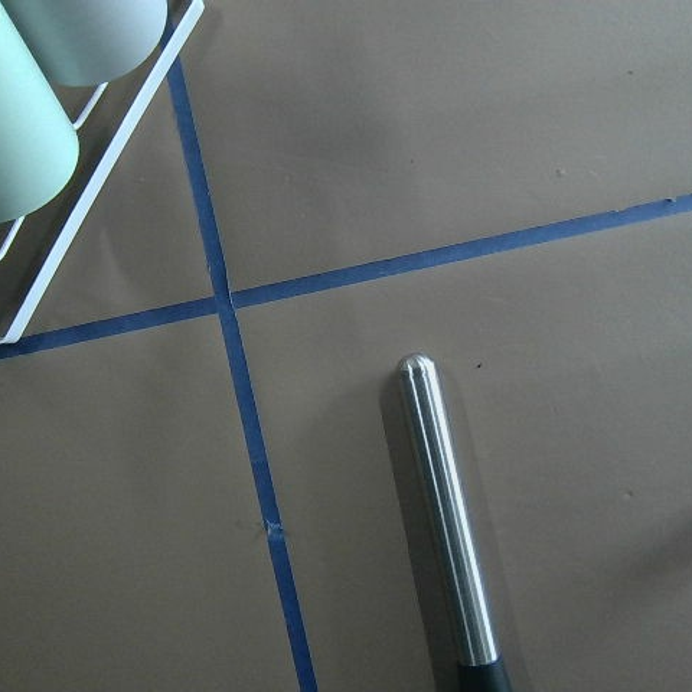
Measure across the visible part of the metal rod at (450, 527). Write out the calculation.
Actual size ~ 17.3 cm
Edge pixels: (414, 355), (480, 664)
Size in the image = sqrt((480 - 414)**2 + (664 - 355)**2) = 316 px
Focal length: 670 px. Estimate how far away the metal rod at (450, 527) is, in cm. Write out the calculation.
Distance = focal length * actual size / size in the image = 670 * 17.3 / 316 = 36.7 cm
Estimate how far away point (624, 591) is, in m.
0.388
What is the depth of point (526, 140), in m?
0.388
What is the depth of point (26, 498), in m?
0.381
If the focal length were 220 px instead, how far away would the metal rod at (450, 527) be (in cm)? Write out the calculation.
Distance = focal length * actual size / size in the image = 220 * 17.3 / 316 = 12.0 cm
